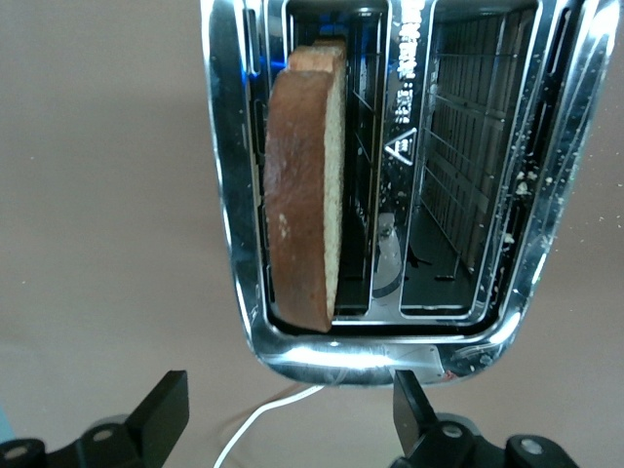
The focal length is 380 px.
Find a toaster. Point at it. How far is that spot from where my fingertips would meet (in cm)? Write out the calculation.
Where the fingertips would meet: at (291, 380), depth ~ 16.4 cm
Toaster: at (389, 196), depth ~ 16.2 cm
Ahead = object depth - fingertip depth = 16.2 - 16.4 = -0.2 cm
Right of the fingertips ~ 4.2 cm
Down from the fingertips ~ -8.0 cm
Total distance = sqrt(ahead**2 + right**2 + down**2) = sqrt((-0.2)**2 + 4.2**2 + (-8.0)**2) = 9.0 cm
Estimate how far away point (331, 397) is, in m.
0.477
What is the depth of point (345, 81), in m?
0.176
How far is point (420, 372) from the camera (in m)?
0.206
